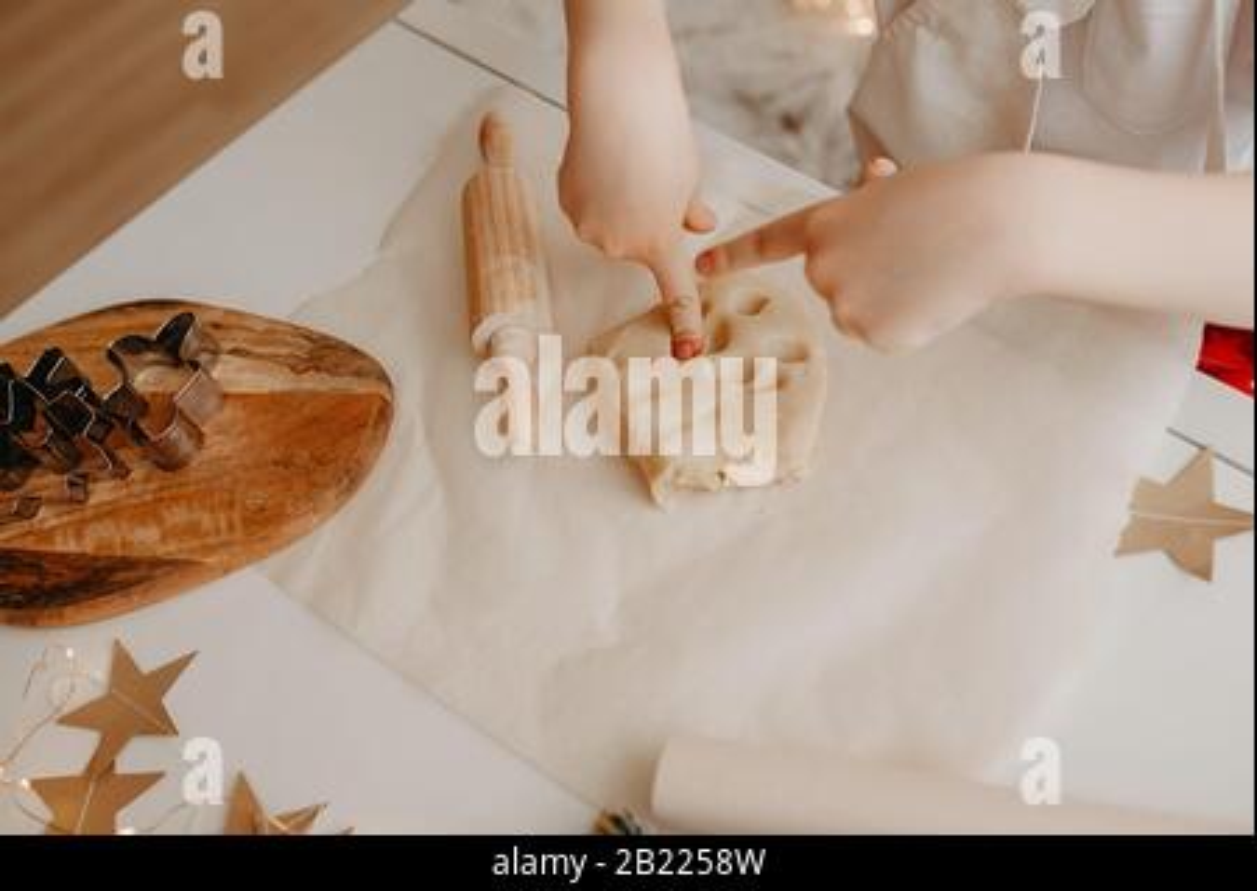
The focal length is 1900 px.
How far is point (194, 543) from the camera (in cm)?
95.2
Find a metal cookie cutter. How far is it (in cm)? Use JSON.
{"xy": [166, 409], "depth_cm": 98.0}
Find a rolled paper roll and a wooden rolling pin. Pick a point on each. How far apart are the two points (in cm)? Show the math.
Rolled paper roll: pixel (867, 800), depth ≈ 84.0 cm
Wooden rolling pin: pixel (504, 252), depth ≈ 100.5 cm
Gap across the image ≈ 31.1 cm
Depth gap = 100.5 − 84.0 = 16.5 cm
Total distance = √(gap across the image² + depth gap²) = √(31.1² + 16.5²) = 35.2 cm
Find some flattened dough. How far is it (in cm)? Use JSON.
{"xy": [747, 339], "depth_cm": 95.9}
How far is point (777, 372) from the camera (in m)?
0.949
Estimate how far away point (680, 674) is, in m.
0.899
